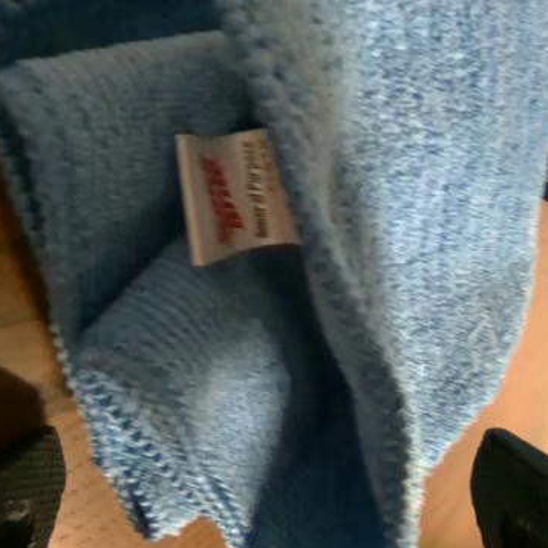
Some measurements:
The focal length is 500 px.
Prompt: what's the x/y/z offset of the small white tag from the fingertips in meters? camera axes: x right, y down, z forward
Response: [-0.003, -0.044, -0.013]

